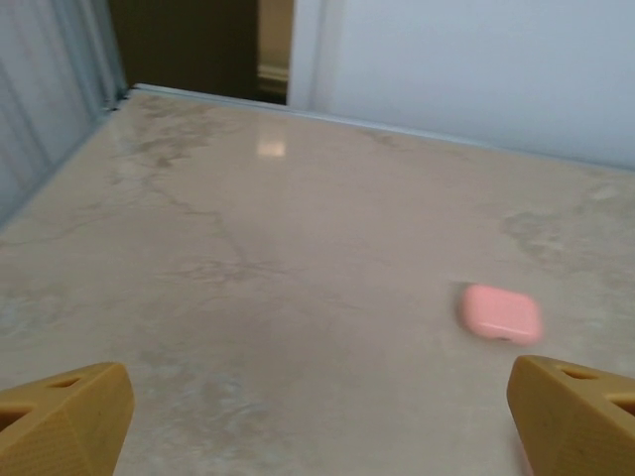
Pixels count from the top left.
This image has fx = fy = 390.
From the camera, how far is the surface at (x=111, y=134)?
(a) 1676 mm
(b) 220 mm
(c) 433 mm
(d) 852 mm
c
From the camera, how far is the surface at (x=315, y=456)?
(a) 232 mm
(b) 401 mm
a
From the camera, how far is the surface at (x=89, y=33)?
(a) 462 mm
(b) 824 mm
(c) 259 mm
a
From the camera, how far is the surface at (x=625, y=214)?
(a) 433 mm
(b) 291 mm
(c) 644 mm
(d) 958 mm
a
From the camera, how far is the surface at (x=139, y=352)?
(a) 1246 mm
(b) 265 mm
(c) 575 mm
b
From the camera, how far is the surface at (x=338, y=321)?
(a) 299 mm
(b) 139 mm
a
How long would a straight line from the surface at (x=625, y=214) to the surface at (x=315, y=456) be?
(a) 202 mm
(b) 296 mm
(c) 435 mm
(d) 138 mm
c
